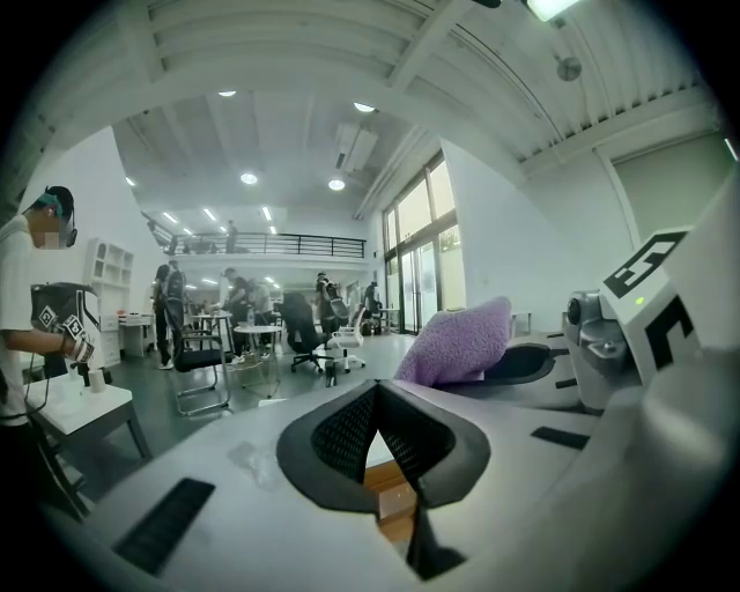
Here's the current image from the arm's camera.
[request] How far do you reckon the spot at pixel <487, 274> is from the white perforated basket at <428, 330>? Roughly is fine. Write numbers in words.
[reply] No white perforated basket in view.
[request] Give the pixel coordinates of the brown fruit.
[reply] Not in view.
